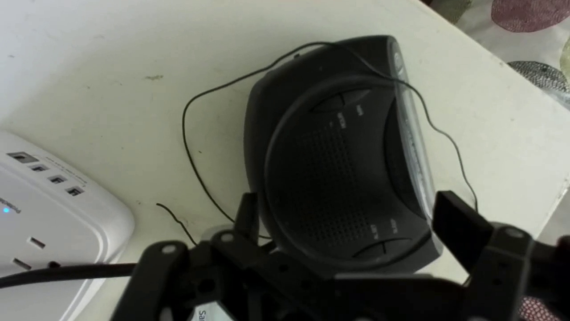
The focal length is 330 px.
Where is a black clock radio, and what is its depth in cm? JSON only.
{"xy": [339, 177], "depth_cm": 15.8}
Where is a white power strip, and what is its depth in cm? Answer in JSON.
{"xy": [66, 222], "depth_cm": 15.5}
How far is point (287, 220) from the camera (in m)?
0.16
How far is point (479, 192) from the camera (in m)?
0.22
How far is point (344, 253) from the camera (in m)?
0.17
